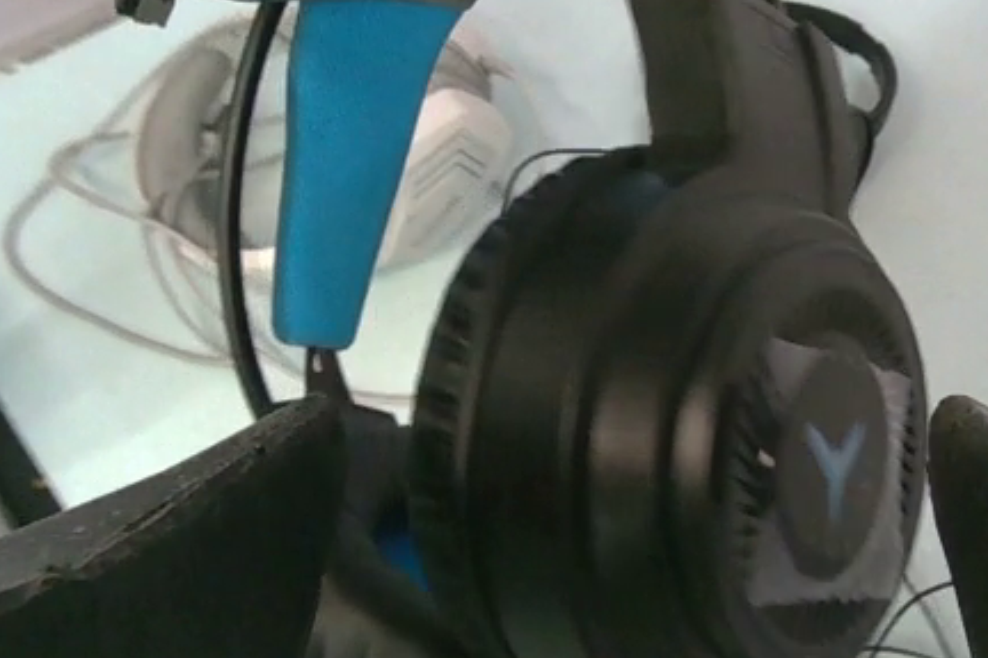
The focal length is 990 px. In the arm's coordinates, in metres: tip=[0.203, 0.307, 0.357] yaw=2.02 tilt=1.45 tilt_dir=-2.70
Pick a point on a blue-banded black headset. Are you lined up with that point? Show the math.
Blue-banded black headset: at (618, 563)
Where the gripper would land if it went straight down: (632, 418)
Gap right in the image ≈ -0.002 m
Gap up in the image ≈ -0.025 m
Image right, in the arm's axes = (cos(yaw), sin(yaw)) = (cos(2.02), sin(2.02)) = (-0.434, 0.901)
Image up, in the arm's axes = (-sin(yaw), cos(yaw)) = (-0.901, -0.434)
Move = gap right * image right + gap up * image up = -0.002 * (-0.434, 0.901) + (-0.025) * (-0.901, -0.434) = (0.023, 0.009) m
Goal = tip + move = (0.203, 0.307) + (0.023, 0.009) = (0.226, 0.316) m
Length of the move = sqrt(0.023^2 + 0.009^2) = 0.025 m
Lined up (within 0.02 m)? 0.025 >= 0.02, so no
